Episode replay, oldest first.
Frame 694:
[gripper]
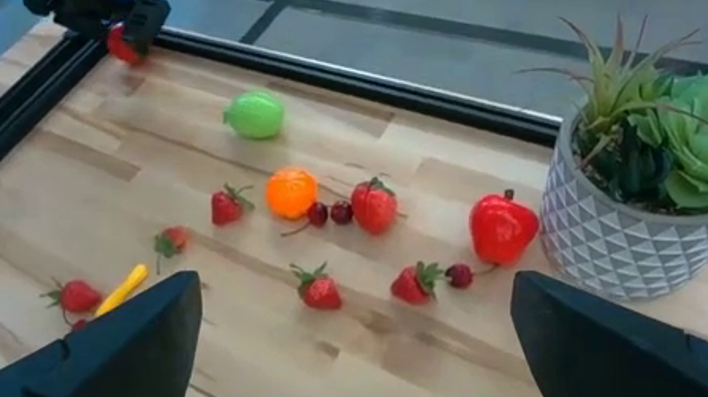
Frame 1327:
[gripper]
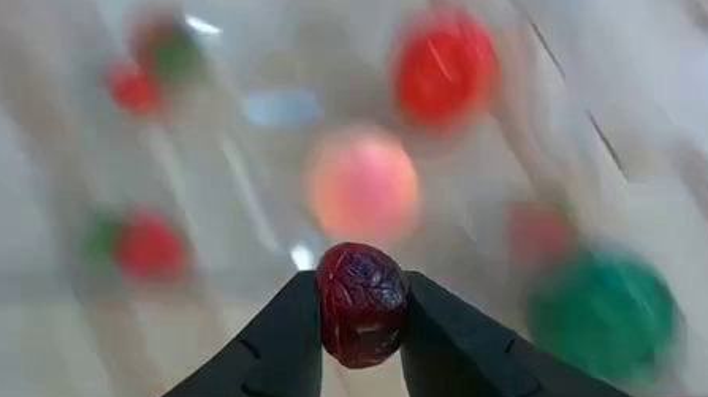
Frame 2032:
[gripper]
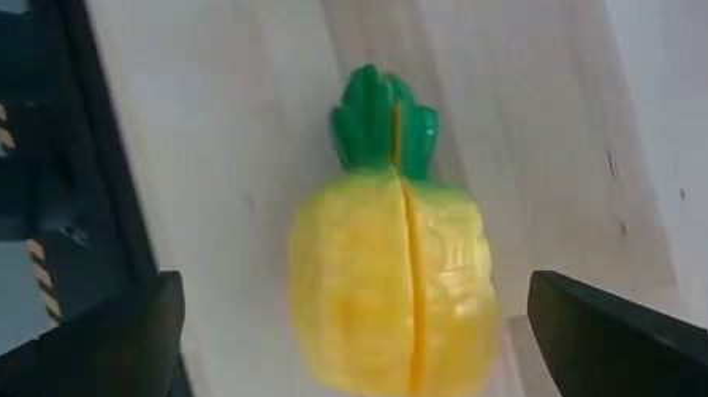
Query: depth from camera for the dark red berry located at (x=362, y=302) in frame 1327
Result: 9.1 centimeters
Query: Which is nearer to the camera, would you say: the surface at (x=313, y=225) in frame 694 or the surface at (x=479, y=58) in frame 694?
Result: The surface at (x=313, y=225) in frame 694
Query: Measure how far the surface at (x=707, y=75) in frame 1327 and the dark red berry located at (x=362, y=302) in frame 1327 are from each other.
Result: 28.6 centimeters
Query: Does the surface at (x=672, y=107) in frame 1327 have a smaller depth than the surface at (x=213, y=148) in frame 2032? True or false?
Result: False
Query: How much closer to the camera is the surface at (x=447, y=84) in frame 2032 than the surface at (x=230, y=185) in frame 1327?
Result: 14.3 centimeters
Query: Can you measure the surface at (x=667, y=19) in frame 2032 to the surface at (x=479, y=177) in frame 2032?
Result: 5.9 centimeters
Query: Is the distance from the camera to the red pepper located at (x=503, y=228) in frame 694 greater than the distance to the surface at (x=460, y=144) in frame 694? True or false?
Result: False
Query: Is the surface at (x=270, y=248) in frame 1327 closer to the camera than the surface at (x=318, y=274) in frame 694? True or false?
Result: True
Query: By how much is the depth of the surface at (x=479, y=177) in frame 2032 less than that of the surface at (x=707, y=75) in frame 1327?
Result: 14.8 centimeters
